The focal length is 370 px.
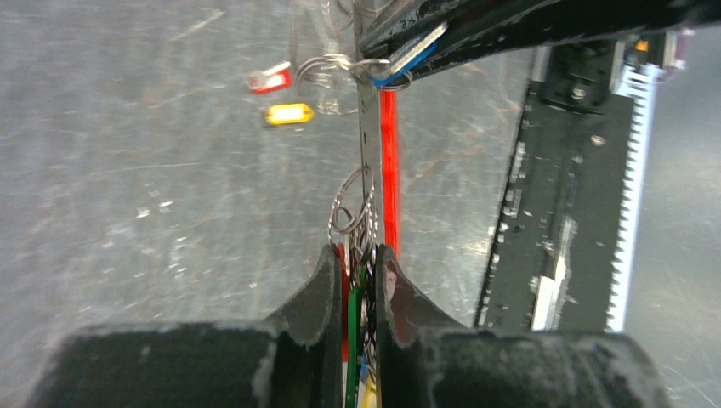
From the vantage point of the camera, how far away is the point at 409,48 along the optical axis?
0.310ft

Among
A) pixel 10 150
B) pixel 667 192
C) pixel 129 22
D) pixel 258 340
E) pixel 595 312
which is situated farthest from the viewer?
pixel 129 22

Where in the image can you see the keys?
(353, 317)

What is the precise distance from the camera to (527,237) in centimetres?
36.3

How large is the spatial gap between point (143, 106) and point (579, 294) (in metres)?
0.497

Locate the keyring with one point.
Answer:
[371, 212]

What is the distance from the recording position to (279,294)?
0.356 meters

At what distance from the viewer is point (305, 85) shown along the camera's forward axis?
16.21 inches

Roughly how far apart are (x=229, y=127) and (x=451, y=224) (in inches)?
10.18

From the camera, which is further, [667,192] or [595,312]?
[667,192]

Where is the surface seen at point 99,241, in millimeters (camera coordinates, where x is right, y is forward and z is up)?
(-273, 373, -38)

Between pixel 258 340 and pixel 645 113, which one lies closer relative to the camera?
pixel 258 340

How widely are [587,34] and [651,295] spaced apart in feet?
1.223

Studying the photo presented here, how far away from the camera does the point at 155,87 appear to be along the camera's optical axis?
41.6 cm

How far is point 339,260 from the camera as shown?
4.75 inches

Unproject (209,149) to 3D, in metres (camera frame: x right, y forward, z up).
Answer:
(-0.169, 0.395, 0.060)

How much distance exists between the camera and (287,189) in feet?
1.252

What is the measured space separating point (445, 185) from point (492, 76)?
0.141m

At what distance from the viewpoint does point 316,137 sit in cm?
39.5
